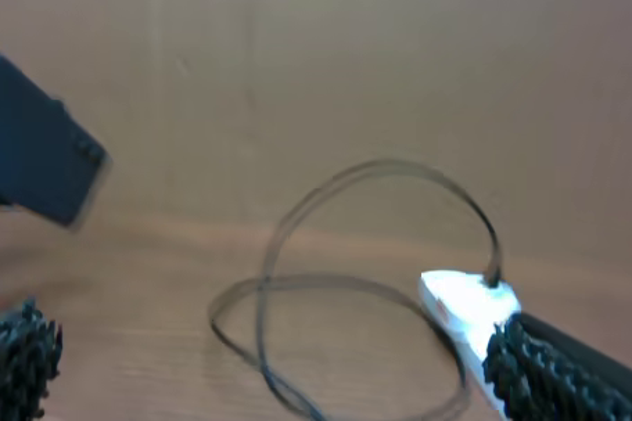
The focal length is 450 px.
1. Can you tell me the distance from the gripper's fingers to the phone @ <11, 137> (millimetres)? No need to be exact. Reply in plain English.
About 294 mm from the phone @ <11, 137>.
2. Identify whether the socket @ <464, 305> is left or right of the gripper in the image. Reply in plain English.
Right.
3. If the end effector travels 400 mm straight along where it's pointed, does it stop short of the socket @ <464, 305>? (Y/N)
N
